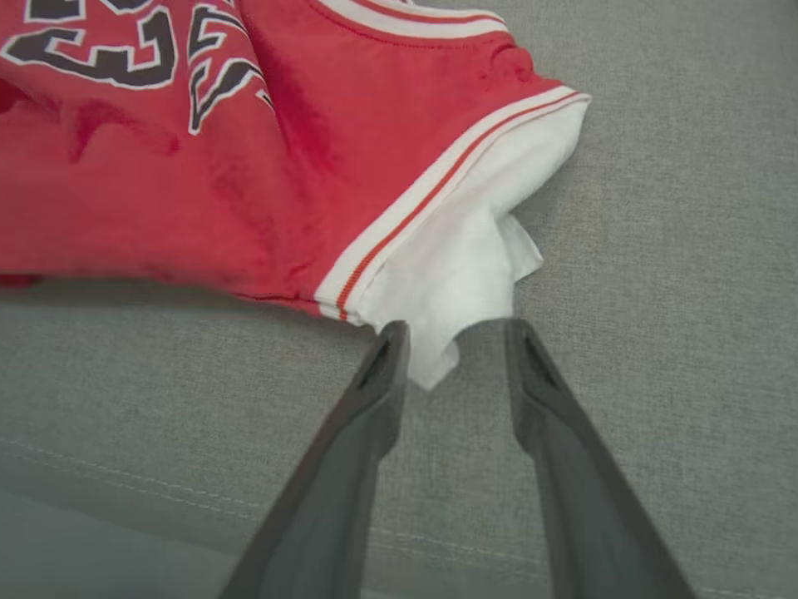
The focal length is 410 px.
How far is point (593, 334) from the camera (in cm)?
17.0
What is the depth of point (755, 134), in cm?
19.9
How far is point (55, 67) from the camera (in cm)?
18.5
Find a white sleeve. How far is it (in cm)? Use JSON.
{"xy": [449, 266], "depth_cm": 14.2}
